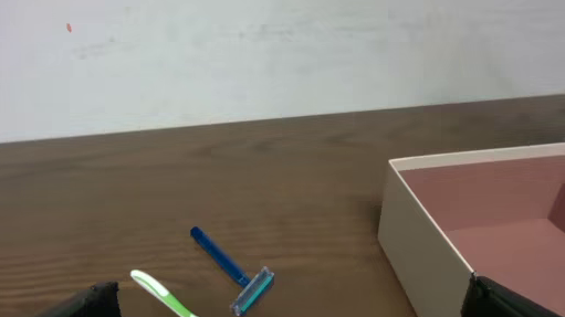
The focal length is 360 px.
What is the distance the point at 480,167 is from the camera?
1.075 ft

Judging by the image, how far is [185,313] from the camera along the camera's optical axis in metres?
0.28

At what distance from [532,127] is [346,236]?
41.7 cm

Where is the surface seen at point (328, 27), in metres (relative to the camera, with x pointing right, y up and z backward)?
(0.072, 0.204, -0.563)

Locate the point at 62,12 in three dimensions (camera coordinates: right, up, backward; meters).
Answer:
(-0.303, 0.201, -0.499)

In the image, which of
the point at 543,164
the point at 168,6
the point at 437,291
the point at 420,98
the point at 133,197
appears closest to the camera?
the point at 437,291

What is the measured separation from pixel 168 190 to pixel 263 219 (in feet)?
0.44

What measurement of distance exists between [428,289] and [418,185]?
105mm

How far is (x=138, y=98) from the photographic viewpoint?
57.2 centimetres

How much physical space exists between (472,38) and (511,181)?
1.192 ft

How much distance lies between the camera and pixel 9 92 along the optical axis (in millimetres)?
538

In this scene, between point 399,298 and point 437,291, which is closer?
point 437,291

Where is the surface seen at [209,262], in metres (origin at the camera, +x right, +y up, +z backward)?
(-0.069, -0.098, -0.336)

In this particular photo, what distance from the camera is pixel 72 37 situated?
515 millimetres

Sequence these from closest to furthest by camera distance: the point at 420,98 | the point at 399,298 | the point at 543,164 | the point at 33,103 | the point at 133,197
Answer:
the point at 399,298 < the point at 543,164 < the point at 133,197 < the point at 33,103 < the point at 420,98

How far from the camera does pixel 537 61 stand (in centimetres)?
64.7

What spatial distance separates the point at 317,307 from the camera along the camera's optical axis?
28.8 centimetres

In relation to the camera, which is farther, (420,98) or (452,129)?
(420,98)

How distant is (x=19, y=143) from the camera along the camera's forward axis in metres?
0.57

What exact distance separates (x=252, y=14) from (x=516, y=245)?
447mm

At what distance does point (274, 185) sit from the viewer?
0.45 metres

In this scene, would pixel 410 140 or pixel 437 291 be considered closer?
pixel 437 291

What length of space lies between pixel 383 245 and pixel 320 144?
22.8cm
